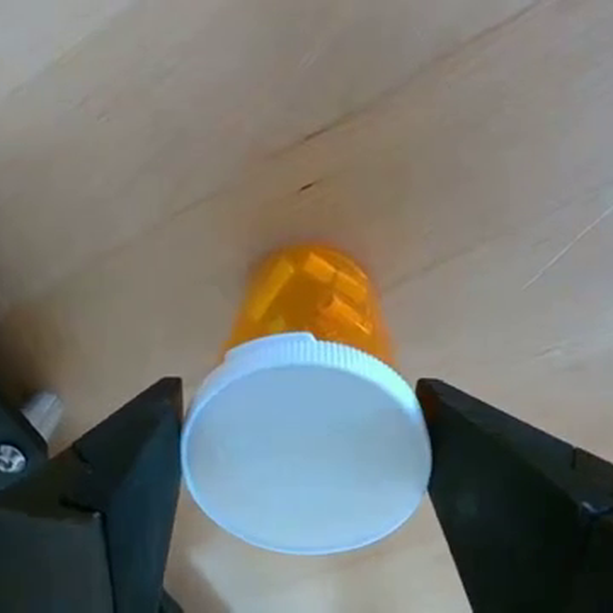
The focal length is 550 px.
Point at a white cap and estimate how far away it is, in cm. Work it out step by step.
Location: (303, 440)
Edges: (189, 411), (427, 483)
Apparent span = √((427 − 189)² + (483 − 411)²) = 249 px
Physical span ≈ 4.3 cm
Depth = focal length × physical span ÷ apparent span = 550 × 4.3 ÷ 249 = 9.5 cm
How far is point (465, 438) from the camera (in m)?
0.084
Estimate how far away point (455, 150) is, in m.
0.136
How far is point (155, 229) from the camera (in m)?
0.153
